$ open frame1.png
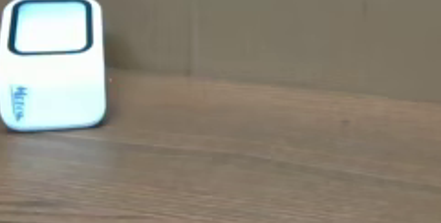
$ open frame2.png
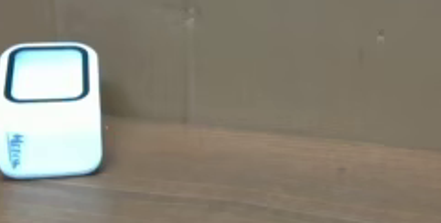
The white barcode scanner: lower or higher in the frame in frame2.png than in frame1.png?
lower

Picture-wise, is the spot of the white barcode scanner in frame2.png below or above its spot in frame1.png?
below

